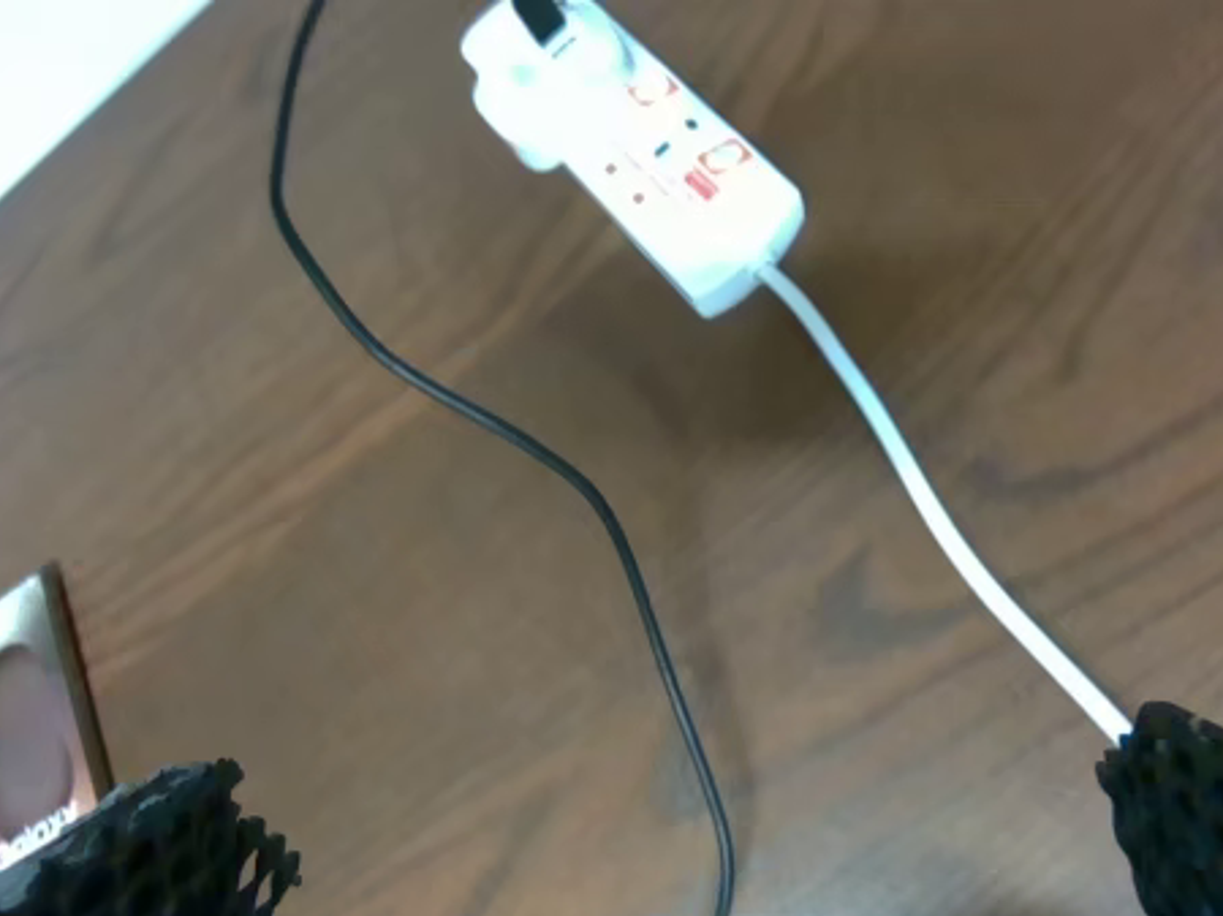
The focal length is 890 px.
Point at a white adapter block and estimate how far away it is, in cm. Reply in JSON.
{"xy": [585, 104], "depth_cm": 38.8}
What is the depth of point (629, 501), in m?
0.382
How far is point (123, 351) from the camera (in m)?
0.503
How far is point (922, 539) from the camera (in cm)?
33.9
